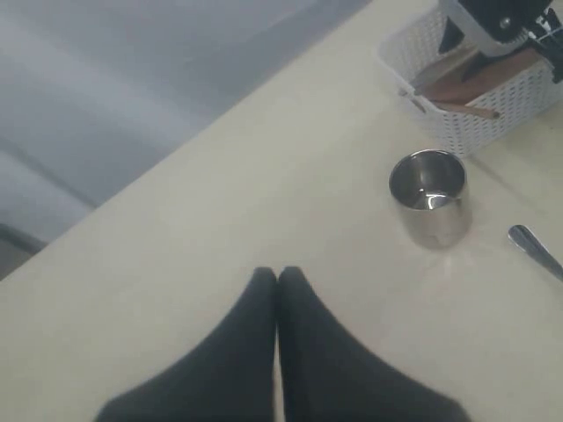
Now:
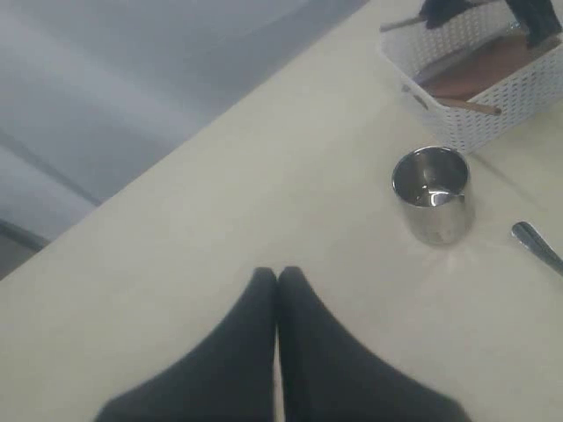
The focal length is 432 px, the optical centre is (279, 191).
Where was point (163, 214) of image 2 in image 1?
[161, 217]
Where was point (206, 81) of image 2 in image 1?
[205, 84]
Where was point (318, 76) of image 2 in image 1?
[316, 79]
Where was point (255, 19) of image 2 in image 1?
[254, 23]
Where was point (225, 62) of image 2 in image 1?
[224, 66]
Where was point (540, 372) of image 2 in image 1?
[537, 375]
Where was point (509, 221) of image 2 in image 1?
[506, 224]
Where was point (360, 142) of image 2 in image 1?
[358, 146]
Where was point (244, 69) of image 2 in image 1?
[243, 72]
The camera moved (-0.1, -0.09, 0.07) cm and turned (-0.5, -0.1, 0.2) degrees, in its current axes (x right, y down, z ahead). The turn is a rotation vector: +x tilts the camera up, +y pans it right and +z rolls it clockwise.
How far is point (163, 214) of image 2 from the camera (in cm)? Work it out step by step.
Same point in image 1: (161, 217)
Lens distortion: small
Without the rotation = (161, 217) rotated by (0.5, 0.1, -0.2) degrees = (162, 214)
Shift in x = 162 - 163 = -1 px, too small to triangulate
Estimated depth ≈ 47.9 cm
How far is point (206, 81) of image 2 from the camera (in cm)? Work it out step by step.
Same point in image 1: (205, 84)
Lens distortion: small
Without the rotation = (205, 84) rotated by (0.5, 0.1, -0.2) degrees = (205, 80)
Shift in x = 205 - 206 = -1 px, too small to triangulate
Estimated depth ≈ 68.2 cm
